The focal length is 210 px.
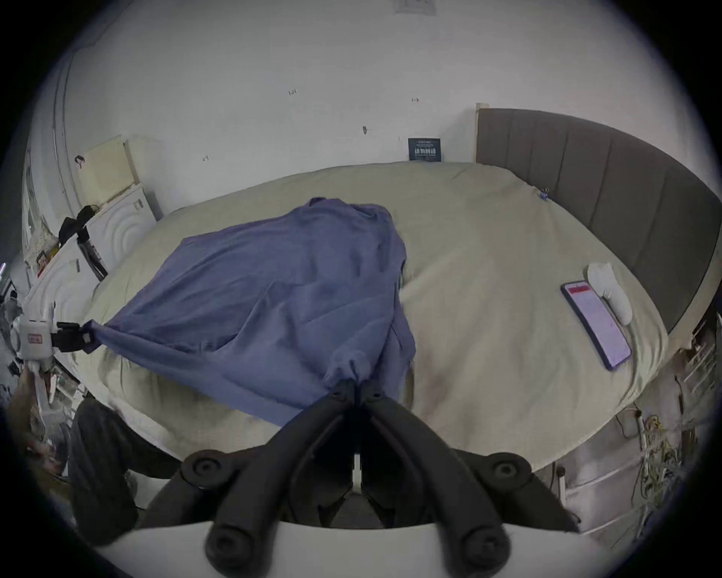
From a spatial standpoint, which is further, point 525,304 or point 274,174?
point 274,174

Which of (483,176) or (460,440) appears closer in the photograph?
(460,440)

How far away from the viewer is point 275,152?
942 millimetres

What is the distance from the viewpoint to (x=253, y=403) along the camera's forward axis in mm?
168

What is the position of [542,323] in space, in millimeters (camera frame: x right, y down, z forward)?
(236, 45, 211)

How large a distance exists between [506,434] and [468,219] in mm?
380

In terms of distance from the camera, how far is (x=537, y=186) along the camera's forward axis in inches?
18.09

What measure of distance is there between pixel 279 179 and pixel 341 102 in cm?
50.7

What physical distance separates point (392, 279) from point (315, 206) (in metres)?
0.259

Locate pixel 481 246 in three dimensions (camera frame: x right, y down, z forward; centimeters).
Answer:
(20.6, -7.4, 32.5)

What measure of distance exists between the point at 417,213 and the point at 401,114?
0.814 metres

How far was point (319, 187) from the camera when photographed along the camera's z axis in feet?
2.208

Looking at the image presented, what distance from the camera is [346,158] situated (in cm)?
98.6

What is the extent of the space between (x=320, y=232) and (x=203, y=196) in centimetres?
130.5

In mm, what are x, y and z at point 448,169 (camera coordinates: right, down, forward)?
(344, -472, 711)

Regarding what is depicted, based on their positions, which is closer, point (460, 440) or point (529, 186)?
point (460, 440)

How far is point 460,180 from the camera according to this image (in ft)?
1.895

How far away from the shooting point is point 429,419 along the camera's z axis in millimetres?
169

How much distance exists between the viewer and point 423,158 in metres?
0.972

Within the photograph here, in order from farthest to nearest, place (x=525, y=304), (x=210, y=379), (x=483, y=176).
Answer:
1. (x=483, y=176)
2. (x=525, y=304)
3. (x=210, y=379)

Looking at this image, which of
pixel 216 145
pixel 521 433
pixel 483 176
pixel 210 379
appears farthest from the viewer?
pixel 216 145

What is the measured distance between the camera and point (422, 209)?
44.0 centimetres

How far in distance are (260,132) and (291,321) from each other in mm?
1176
